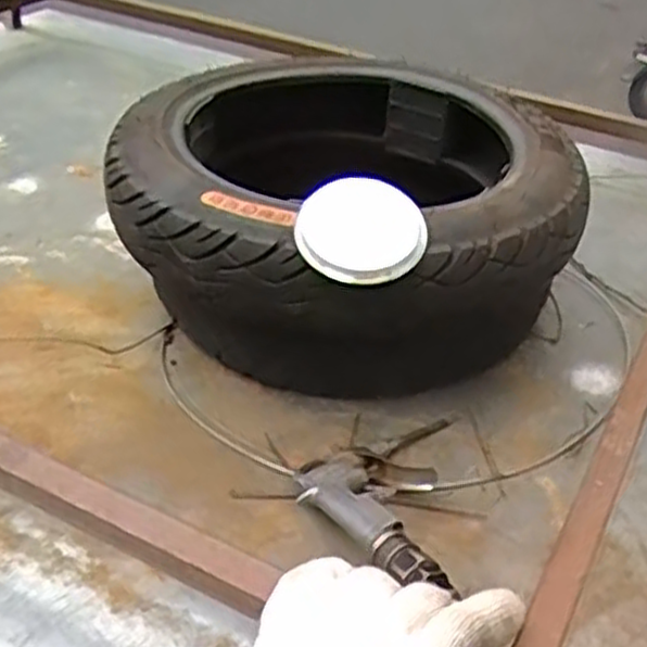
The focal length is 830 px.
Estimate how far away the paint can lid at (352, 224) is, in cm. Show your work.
Opposite edges: (293, 230), (428, 230)
Actual size ≈ 8.3 cm
Apparent size = 428 - 293 = 135 px
Depth = focal length × actual size / apparent size = 830 × 8.3 / 135 = 51.0 cm
